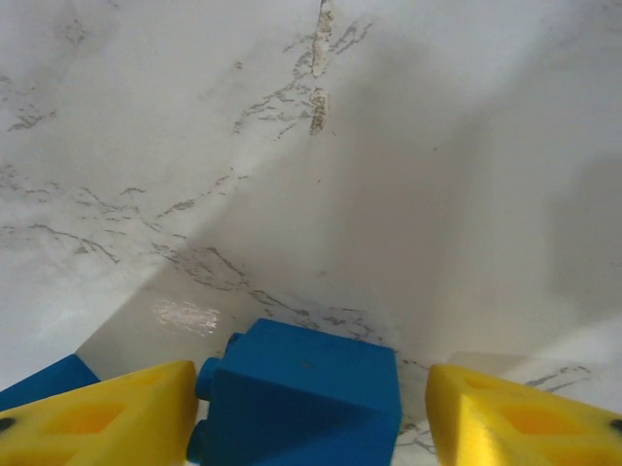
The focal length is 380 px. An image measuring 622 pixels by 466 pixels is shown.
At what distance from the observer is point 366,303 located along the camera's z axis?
0.335 feet

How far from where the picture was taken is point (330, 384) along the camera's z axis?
0.074 m

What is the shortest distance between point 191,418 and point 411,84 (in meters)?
0.097

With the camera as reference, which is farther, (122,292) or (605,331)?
(122,292)

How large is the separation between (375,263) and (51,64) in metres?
0.109

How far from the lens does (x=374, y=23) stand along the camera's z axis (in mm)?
94

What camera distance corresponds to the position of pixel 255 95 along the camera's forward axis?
0.101m

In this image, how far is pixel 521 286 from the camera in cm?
9.5

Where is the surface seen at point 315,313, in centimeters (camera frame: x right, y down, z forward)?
(0.1, 2.1, 10.5)

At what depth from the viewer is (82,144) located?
11.1 centimetres

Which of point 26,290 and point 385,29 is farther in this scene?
point 26,290

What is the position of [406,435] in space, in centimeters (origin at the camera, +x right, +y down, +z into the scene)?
(2.6, 5.4, 10.4)

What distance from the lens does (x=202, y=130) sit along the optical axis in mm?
105

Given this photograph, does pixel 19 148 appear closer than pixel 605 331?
No

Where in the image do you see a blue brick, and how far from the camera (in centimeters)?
[301, 398], 7.1 centimeters

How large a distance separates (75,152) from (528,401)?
0.130 m

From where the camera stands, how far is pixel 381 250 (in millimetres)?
100

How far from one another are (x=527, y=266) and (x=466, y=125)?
0.125 ft
